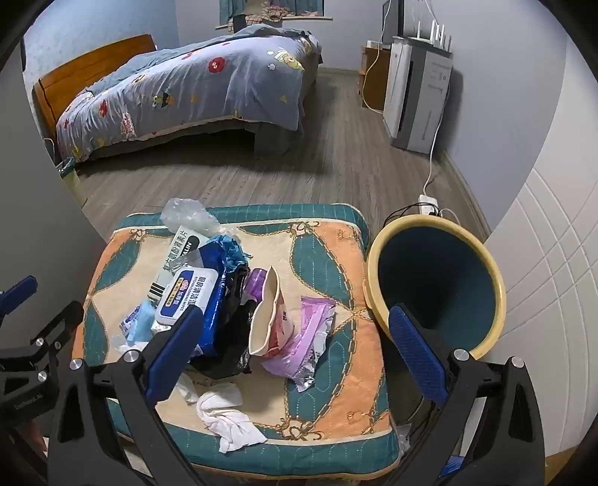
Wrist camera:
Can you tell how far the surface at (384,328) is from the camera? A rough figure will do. ~26cm
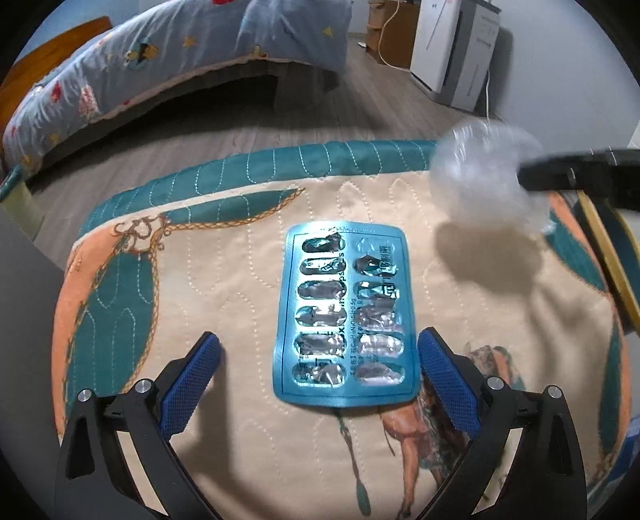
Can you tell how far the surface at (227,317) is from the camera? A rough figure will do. ~12cm
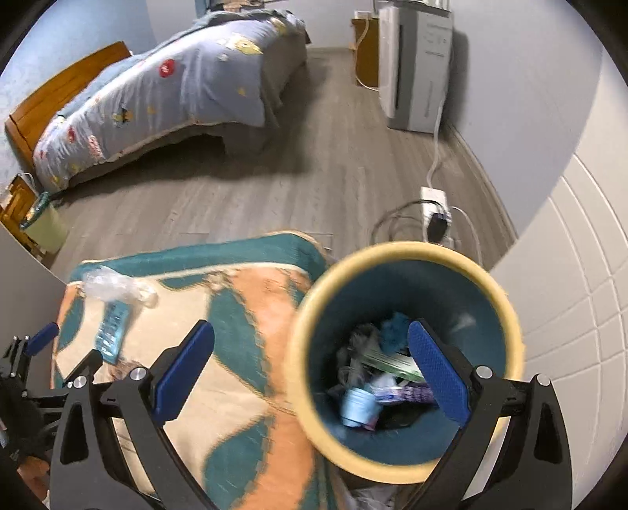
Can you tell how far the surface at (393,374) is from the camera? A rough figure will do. ~33cm
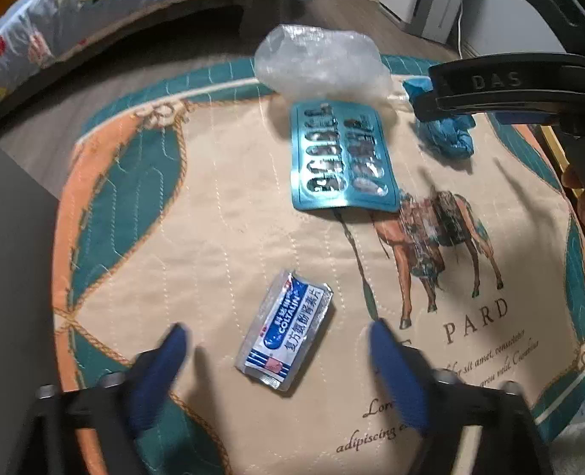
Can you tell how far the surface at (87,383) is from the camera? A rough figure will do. ~10cm
